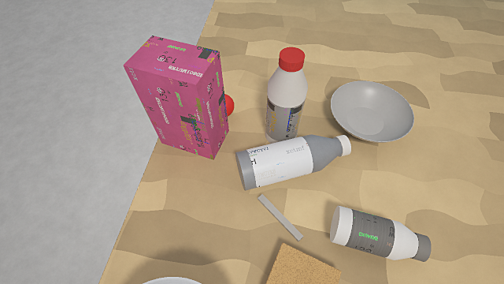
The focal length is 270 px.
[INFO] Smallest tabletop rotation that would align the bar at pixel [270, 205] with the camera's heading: 41 deg
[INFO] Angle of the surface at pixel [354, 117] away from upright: 90 deg
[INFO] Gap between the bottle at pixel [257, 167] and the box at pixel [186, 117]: 0.036 m
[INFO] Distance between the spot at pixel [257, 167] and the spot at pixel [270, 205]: 0.059 m
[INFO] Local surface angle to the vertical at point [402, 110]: 44 deg
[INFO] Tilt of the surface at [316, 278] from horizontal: 0 deg
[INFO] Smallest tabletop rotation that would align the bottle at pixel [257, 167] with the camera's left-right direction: 16 deg
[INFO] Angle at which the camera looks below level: 55 deg
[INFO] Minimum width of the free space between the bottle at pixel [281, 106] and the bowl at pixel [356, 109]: 0.055 m
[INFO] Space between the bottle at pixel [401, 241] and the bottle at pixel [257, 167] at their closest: 0.055 m
